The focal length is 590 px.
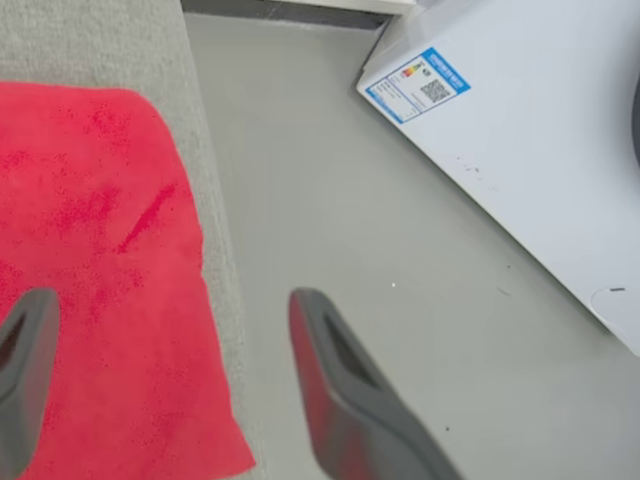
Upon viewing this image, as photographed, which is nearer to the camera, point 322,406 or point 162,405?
point 322,406

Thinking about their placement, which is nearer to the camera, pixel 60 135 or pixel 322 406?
pixel 322 406

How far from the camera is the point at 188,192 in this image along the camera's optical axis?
223 mm

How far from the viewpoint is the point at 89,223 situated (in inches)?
7.64

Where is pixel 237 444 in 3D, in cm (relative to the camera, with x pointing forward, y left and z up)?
(21.1, 2.9, -7.5)

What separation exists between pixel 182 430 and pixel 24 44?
15.3cm

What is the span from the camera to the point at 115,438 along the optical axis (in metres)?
0.184

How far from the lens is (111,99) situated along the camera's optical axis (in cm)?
20.2

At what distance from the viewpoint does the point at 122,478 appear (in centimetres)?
18.2

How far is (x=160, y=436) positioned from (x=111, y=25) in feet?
0.534

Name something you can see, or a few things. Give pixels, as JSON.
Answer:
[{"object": "white washing machine", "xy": [599, 146]}]

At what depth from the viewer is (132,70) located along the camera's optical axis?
0.230 meters

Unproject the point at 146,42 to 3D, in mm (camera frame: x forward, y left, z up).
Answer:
(240, 72, 84)

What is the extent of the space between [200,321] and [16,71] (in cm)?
11.4

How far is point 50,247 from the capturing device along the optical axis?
7.24 inches

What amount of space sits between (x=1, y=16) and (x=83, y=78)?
36 millimetres

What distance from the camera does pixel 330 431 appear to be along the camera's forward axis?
87 millimetres
